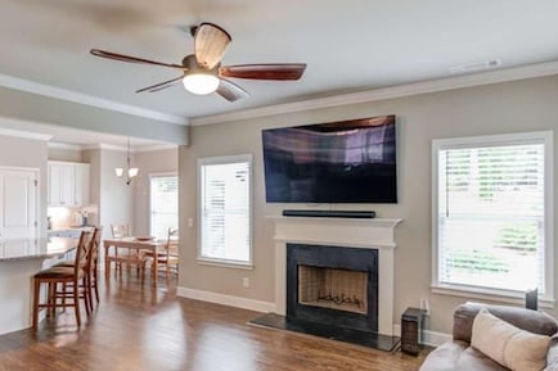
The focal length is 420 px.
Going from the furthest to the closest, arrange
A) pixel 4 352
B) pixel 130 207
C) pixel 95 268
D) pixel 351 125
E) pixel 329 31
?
pixel 130 207
pixel 95 268
pixel 351 125
pixel 4 352
pixel 329 31

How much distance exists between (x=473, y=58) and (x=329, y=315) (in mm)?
3079

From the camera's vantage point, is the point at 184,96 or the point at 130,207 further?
the point at 130,207

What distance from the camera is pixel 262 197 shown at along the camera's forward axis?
563cm

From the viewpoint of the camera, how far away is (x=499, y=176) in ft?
13.7

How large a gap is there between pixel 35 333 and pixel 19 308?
13.6 inches

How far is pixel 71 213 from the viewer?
28.7 ft

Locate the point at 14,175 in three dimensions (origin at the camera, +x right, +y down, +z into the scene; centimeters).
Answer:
(-434, -17, 656)

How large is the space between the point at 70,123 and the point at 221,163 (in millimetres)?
2144

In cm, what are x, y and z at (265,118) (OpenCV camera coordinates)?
(-20, -88, 561)

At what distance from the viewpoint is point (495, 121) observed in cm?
418

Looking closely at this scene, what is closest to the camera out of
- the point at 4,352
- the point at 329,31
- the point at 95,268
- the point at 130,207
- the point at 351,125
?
the point at 329,31

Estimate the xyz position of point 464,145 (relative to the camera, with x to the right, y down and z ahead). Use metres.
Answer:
(1.81, -0.38, 4.31)

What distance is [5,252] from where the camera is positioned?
435 centimetres

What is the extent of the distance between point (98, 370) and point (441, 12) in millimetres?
3835

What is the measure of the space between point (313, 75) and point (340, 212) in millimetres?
1639

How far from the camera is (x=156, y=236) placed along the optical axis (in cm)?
899

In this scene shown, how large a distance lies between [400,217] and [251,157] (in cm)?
213

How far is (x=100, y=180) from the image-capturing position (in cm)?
866

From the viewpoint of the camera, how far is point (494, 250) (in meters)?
4.18

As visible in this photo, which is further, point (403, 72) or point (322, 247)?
point (322, 247)

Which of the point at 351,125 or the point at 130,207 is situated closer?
the point at 351,125

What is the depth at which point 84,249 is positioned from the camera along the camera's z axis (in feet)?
16.6
